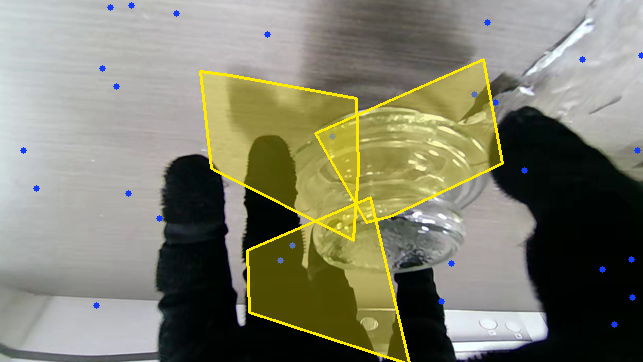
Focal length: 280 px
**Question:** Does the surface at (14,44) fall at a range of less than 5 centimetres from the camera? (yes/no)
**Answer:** No.

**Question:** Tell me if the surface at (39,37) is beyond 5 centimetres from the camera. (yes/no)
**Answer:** Yes.

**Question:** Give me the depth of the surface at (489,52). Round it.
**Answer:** The camera sees the surface at (489,52) at a depth of 9 centimetres.

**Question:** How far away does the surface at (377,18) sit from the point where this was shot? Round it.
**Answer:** The depth of the surface at (377,18) is 9 centimetres.

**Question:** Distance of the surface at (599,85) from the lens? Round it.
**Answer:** The surface at (599,85) has a depth from the camera of 10 centimetres.

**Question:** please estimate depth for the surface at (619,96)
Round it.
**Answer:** From where the picture was taken, the surface at (619,96) is about 11 centimetres away.

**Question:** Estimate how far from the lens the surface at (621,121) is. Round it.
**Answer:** Measured from the camera, the surface at (621,121) is 12 centimetres away.

